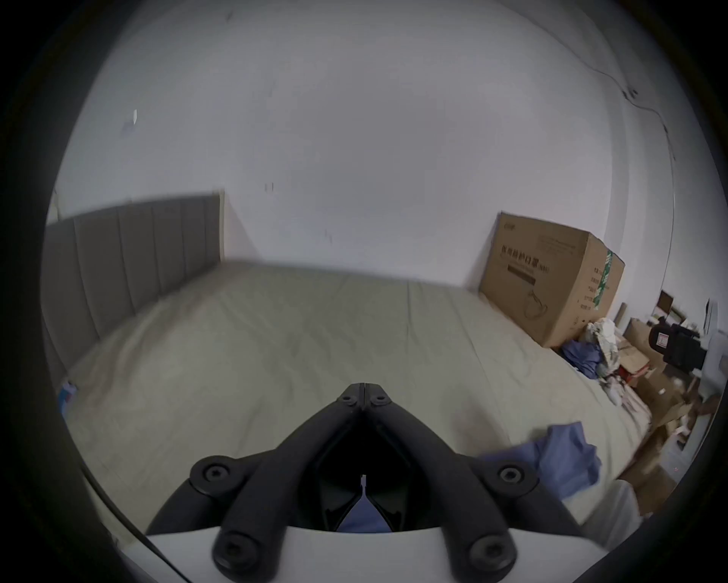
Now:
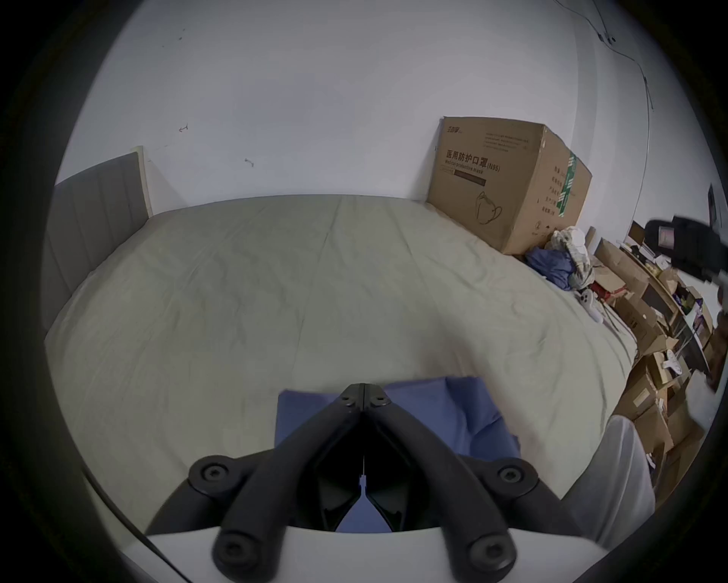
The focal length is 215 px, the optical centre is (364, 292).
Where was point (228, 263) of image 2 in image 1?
[328, 344]
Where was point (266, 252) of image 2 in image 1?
[361, 338]
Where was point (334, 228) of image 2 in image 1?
[411, 320]
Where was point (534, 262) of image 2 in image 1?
[569, 355]
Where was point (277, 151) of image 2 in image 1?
[356, 229]
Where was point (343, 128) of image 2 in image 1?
[416, 218]
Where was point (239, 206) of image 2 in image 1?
[318, 276]
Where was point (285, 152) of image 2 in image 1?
[363, 232]
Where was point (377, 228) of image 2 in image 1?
[445, 323]
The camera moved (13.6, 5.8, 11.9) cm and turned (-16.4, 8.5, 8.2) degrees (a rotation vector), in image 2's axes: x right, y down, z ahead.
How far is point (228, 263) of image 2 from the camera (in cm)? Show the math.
Same point in image 1: (328, 344)
Lens distortion: too large to triangulate
Depth ≈ 40.5 cm
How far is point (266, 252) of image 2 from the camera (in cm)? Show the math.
Same point in image 1: (361, 338)
Lens distortion: too large to triangulate
Depth ≈ 45.5 cm
